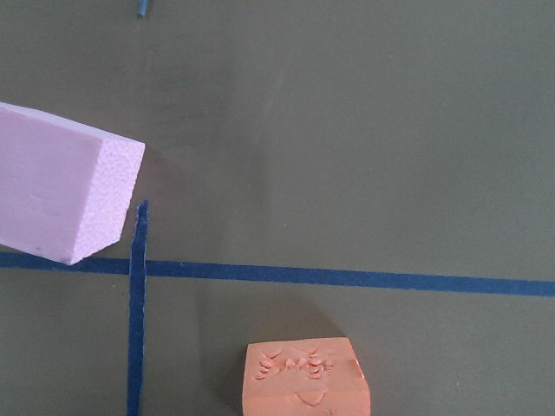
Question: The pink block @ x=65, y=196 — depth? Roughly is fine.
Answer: 18 cm.

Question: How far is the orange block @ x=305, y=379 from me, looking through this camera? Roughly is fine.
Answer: 20 cm.

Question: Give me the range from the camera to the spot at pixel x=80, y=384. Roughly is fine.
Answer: 25 cm.

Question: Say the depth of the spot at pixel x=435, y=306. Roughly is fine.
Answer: 25 cm.

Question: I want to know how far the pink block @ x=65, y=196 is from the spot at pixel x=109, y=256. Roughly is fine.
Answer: 7 cm.

